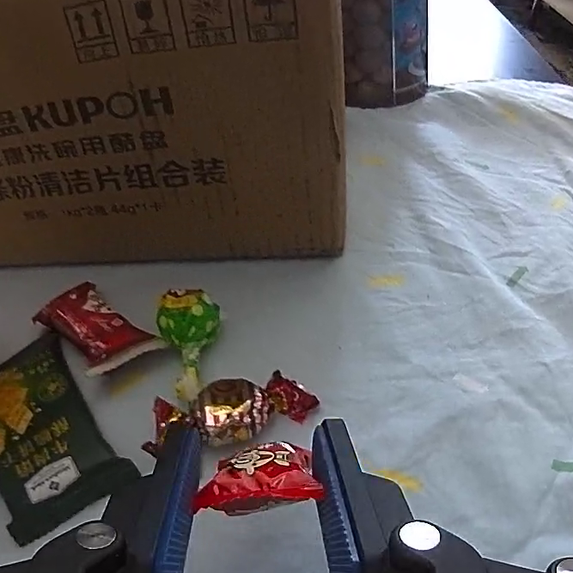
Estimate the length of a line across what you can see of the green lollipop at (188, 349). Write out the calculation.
Physical size ≈ 4.3 cm
Endpoints: (188, 289), (188, 400)
Apparent size = 400 − 289 = 111 px
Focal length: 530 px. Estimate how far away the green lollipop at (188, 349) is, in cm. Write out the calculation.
Distance from the camera = focal length × physical size / apparent size = 530 × 4.3 / 111 = 20.5 cm
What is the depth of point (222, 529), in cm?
15.9
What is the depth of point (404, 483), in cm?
16.2
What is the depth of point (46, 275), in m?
0.258
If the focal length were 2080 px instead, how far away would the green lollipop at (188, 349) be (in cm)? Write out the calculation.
Distance from the camera = focal length × physical size / apparent size = 2080 × 4.3 / 111 = 80.6 cm
